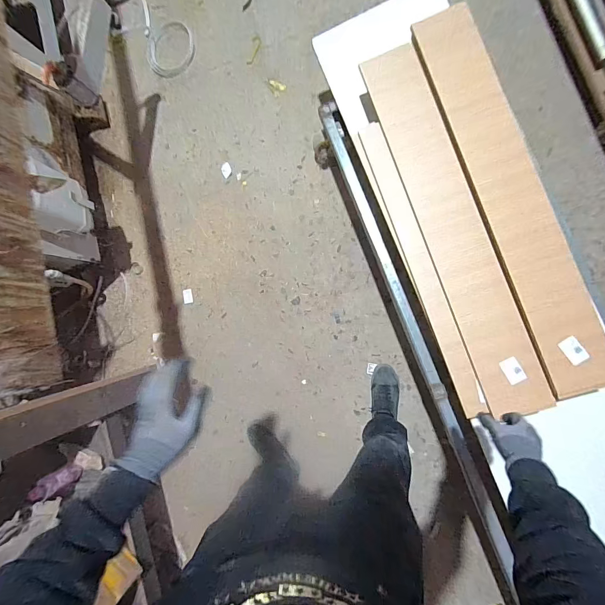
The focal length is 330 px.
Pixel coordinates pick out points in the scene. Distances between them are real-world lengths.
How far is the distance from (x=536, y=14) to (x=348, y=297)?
1.15 meters

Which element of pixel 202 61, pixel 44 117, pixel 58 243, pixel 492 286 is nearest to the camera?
pixel 492 286

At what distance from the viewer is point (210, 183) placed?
1.40 metres

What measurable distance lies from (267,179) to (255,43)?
0.57 m

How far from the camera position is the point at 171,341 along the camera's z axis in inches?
57.13

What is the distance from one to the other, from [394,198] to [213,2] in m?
1.22

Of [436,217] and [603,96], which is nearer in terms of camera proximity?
[436,217]

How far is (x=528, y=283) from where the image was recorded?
2.750ft

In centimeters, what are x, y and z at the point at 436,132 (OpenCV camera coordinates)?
(36.1, -45.8, 89.1)

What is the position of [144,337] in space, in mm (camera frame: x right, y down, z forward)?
(-697, 152, 1465)

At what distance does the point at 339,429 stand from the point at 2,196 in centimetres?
121.3

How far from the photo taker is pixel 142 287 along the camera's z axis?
4.758ft

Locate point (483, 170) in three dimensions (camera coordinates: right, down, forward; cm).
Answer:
(47.3, -34.8, 87.6)

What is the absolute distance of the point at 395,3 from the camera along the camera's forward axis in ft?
3.40

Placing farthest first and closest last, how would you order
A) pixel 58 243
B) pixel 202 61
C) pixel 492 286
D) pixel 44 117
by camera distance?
pixel 202 61, pixel 44 117, pixel 58 243, pixel 492 286

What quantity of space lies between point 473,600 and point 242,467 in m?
0.93

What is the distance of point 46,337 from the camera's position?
0.61 meters

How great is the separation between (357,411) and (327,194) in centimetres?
85.9

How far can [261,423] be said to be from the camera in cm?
139.2

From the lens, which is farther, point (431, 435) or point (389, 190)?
point (431, 435)

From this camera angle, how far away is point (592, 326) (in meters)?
0.82

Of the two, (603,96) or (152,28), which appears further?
(152,28)

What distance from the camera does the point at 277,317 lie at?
135.8 centimetres
